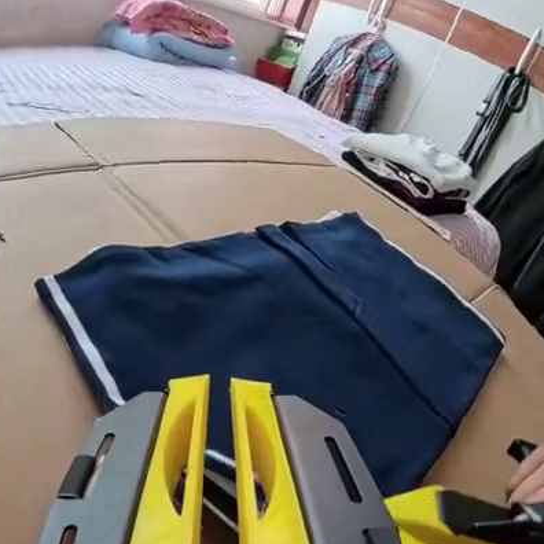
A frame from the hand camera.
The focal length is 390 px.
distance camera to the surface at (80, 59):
2.26 m
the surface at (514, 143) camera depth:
2.78 m
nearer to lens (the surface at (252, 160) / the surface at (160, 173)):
the surface at (160, 173)
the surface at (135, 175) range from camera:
0.88 m
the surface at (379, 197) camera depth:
1.43 m
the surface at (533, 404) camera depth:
0.76 m
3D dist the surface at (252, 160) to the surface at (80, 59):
1.90 m
